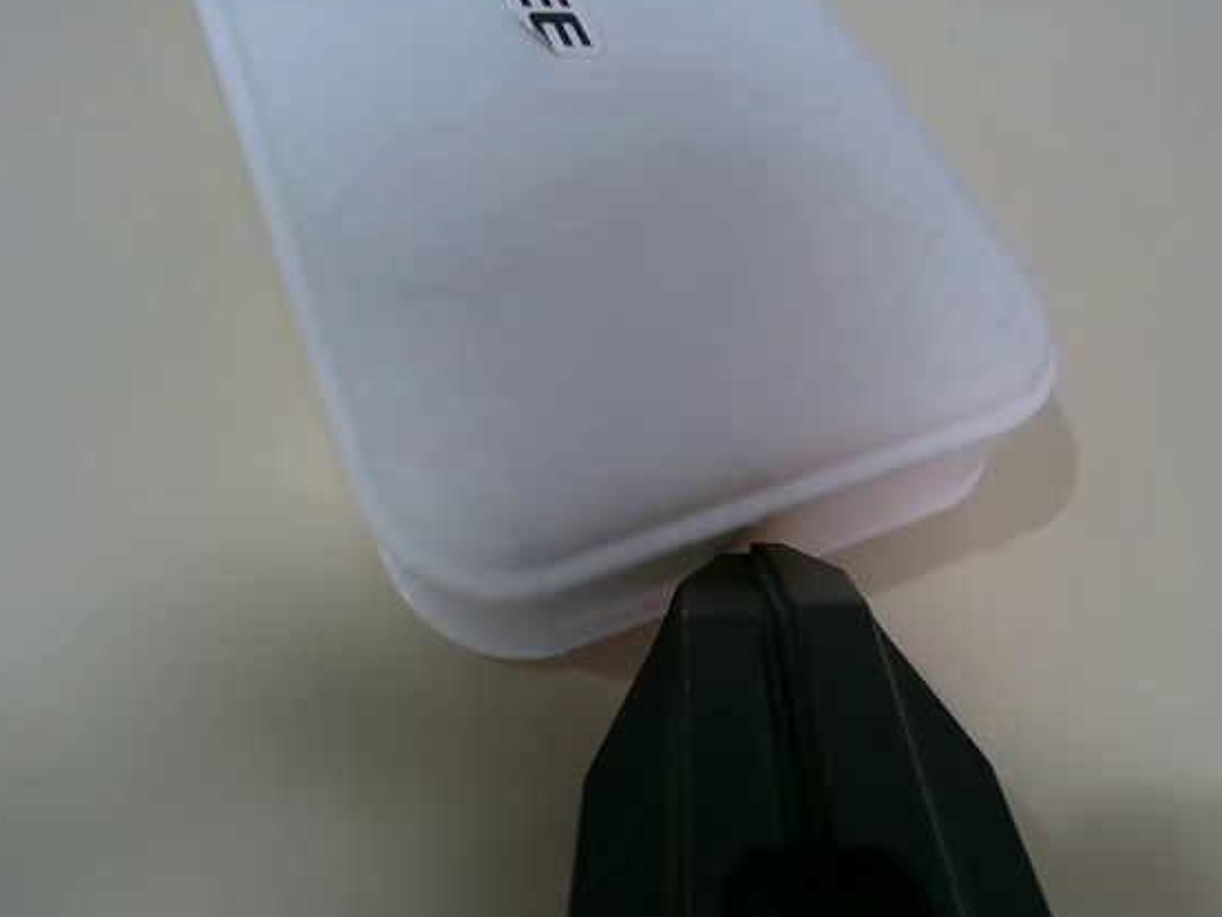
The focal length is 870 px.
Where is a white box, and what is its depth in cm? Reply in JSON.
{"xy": [633, 259], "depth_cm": 9.5}
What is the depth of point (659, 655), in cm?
7.2
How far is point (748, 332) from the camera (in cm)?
9.2
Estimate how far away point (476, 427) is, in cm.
8.4
